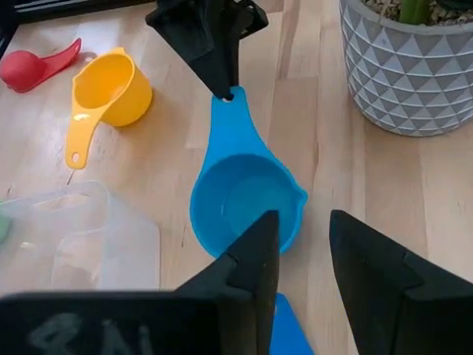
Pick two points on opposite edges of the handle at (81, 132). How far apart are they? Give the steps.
True span ≈ 6.1 cm
Edge pixels: (69, 165), (89, 111)
Apparent span = sqrt((89 - 69)^2 + (165 - 111)^2) = 58 px
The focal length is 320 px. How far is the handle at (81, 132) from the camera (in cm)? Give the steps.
Distance from the camera = focal length * true span / apparent span = 320 * 6.1 / 58 = 33.7 cm
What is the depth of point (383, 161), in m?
0.285
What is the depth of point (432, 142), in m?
0.282
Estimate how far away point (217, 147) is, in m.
0.248
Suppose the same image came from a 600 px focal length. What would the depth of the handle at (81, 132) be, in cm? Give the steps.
Distance from the camera = focal length * true span / apparent span = 600 * 6.1 / 58 = 63.1 cm
